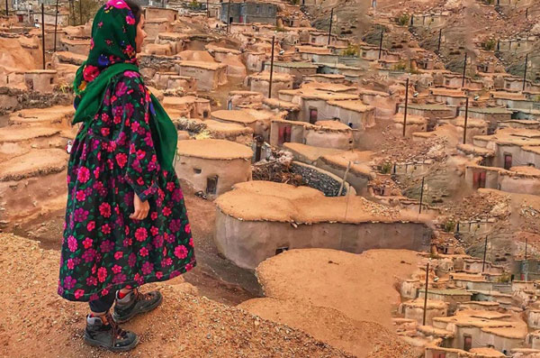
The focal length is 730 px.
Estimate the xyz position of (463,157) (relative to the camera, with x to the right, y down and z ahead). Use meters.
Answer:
(3.88, -0.43, 14.54)

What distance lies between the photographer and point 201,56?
24.5 meters

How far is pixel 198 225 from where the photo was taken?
10945mm

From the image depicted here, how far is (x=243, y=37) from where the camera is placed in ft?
93.8

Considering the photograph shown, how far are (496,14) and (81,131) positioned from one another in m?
32.3

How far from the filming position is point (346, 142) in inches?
625

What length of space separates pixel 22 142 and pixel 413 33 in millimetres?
24661

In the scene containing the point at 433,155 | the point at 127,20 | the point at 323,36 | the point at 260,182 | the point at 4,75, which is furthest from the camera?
the point at 323,36

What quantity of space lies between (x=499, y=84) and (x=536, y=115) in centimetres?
617

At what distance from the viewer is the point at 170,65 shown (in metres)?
22.1

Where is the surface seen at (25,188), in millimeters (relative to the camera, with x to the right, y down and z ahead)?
(-3210, 130, 9555)

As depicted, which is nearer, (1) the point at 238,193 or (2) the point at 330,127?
(1) the point at 238,193

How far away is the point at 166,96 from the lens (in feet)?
60.0

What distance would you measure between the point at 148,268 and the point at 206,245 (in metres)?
6.72

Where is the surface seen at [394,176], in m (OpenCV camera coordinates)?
(2.15, -0.05, 12.57)

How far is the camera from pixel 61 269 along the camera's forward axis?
3.57 m

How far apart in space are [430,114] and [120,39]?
666 inches

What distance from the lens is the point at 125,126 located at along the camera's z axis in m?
3.47

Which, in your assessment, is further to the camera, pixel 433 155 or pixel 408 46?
pixel 408 46

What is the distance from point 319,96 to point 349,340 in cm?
1308

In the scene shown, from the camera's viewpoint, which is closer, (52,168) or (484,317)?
(484,317)

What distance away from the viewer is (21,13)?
28.6m

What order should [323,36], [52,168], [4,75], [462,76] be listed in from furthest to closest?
[323,36] > [462,76] > [4,75] > [52,168]
